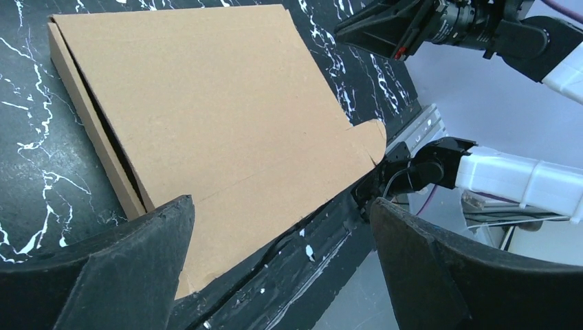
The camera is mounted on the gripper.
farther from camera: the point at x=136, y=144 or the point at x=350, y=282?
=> the point at x=350, y=282
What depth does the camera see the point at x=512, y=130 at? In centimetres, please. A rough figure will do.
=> 64 centimeters
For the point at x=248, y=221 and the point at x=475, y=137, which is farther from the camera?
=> the point at x=475, y=137
